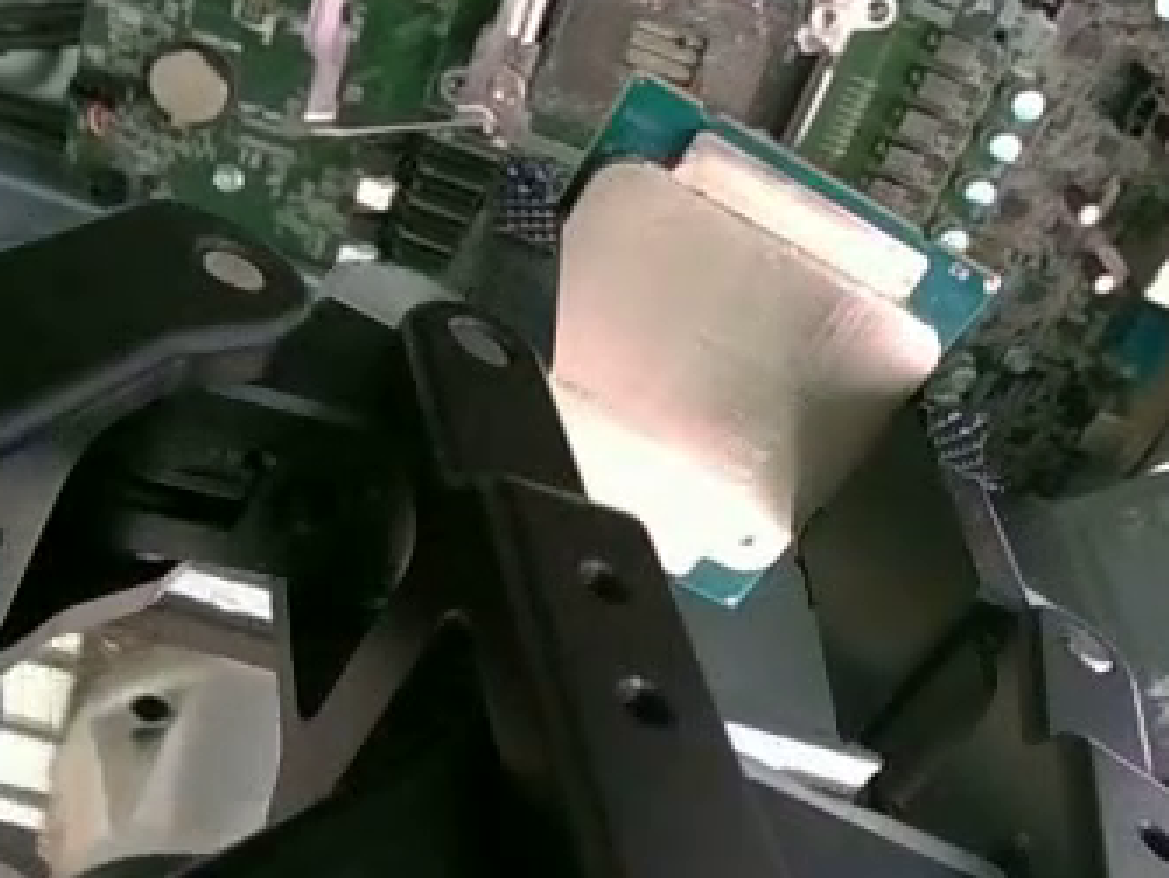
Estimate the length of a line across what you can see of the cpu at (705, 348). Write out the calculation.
Real size: about 4.0 cm
Edge pixels: (559, 260), (867, 447)
Size in pixels = sqrt((867 - 559)^2 + (447 - 260)^2) = 360 px
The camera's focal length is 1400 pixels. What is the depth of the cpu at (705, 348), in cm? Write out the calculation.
Depth = focal length * real size / size in pixels = 1400 * 4.0 / 360 = 15.6 cm
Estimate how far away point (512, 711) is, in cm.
7.8
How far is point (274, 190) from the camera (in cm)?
38.0
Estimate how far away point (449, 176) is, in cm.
37.3
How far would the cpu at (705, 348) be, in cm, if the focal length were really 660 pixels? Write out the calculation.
Depth = focal length * real size / size in pixels = 660 * 4.0 / 360 = 7.3 cm
